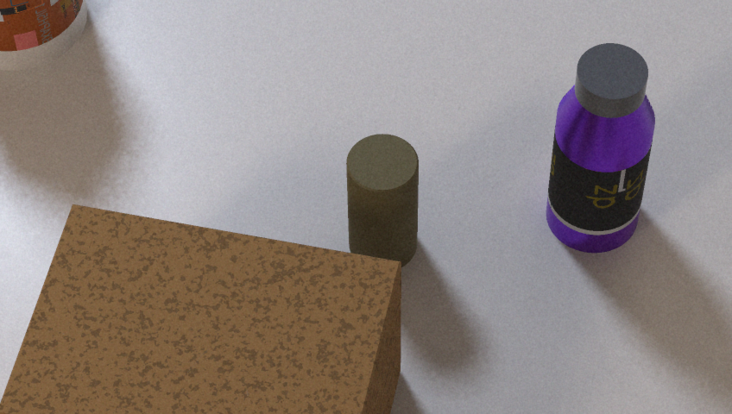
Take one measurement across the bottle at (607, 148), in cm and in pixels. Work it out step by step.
True size ≈ 4.1 cm
Edge pixels: (554, 142), (649, 153)
Size in the image = √((649 − 554)² + (153 − 142)²) = 96 px
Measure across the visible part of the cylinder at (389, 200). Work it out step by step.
True size ≈ 3.0 cm
Edge pixels: (348, 200), (417, 200)
Size in the image = 417 − 348 = 69 px
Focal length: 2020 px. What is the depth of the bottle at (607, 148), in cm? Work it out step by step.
Depth = focal length × true size / size in the image = 2020 × 4.1 / 96 = 86.3 cm
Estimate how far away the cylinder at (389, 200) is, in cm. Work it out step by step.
Depth = focal length × true size / size in the image = 2020 × 3.0 / 69 = 87.8 cm
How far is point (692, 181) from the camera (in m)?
0.947
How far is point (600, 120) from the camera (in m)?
0.854
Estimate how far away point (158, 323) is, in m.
0.801
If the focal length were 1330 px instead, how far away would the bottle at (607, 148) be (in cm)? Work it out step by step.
Depth = focal length × true size / size in the image = 1330 × 4.1 / 96 = 56.8 cm
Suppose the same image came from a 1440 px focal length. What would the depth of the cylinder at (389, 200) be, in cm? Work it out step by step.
Depth = focal length × true size / size in the image = 1440 × 3.0 / 69 = 62.6 cm
